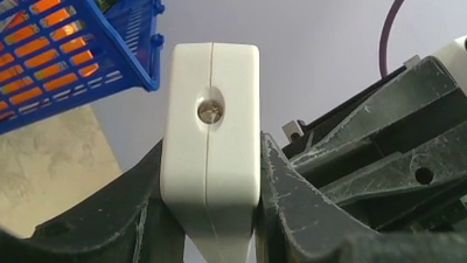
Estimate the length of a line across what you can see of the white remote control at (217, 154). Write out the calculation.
True size ≈ 1.9 cm
Endpoints: (162, 154), (259, 154)
Apparent size = 259 - 162 = 97 px
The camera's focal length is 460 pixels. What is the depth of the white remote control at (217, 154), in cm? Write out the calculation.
Depth = focal length × true size / apparent size = 460 × 1.9 / 97 = 9.0 cm
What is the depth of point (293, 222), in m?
0.076
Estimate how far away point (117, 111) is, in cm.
84.0
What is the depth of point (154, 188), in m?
0.094
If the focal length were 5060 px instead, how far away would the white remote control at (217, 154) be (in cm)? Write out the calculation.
Depth = focal length × true size / apparent size = 5060 × 1.9 / 97 = 99.1 cm
